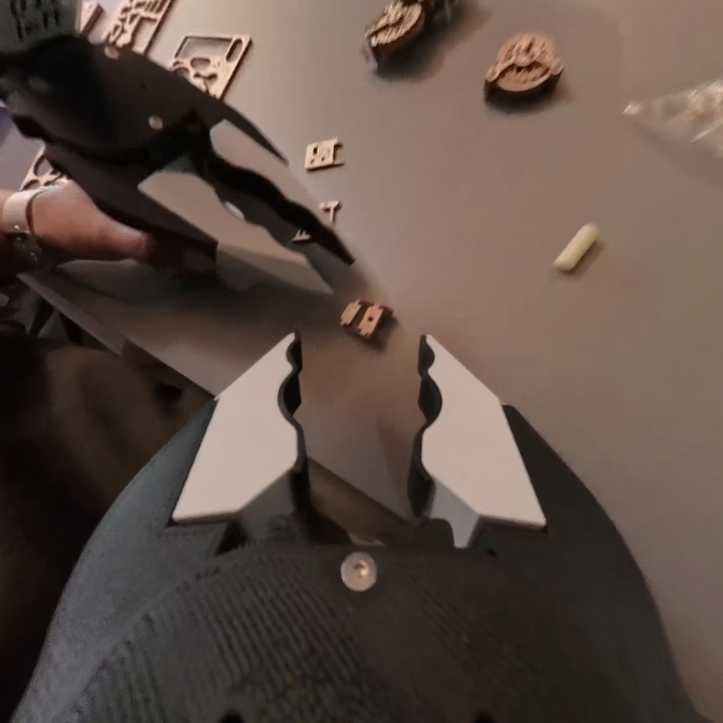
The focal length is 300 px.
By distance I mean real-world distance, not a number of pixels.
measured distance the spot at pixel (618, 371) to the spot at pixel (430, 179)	0.165 m
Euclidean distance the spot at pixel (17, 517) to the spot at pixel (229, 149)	0.205 m
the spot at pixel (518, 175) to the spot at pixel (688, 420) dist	0.163 m
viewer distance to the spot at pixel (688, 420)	0.144 m
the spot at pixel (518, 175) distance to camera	0.193 m
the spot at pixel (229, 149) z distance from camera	0.162 m
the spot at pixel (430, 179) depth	0.209 m
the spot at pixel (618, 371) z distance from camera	0.155 m
